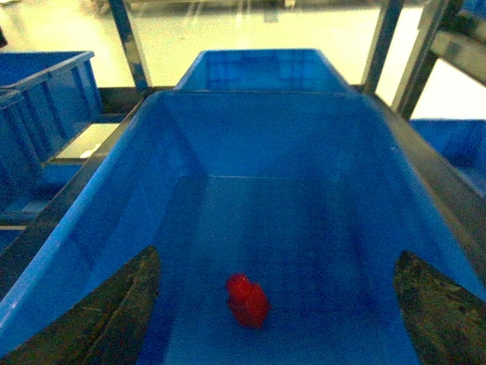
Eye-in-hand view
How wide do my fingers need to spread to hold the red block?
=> Approx. 0.040 m.
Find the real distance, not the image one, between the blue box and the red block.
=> Approx. 0.176 m.
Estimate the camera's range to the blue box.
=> Approx. 0.319 m.
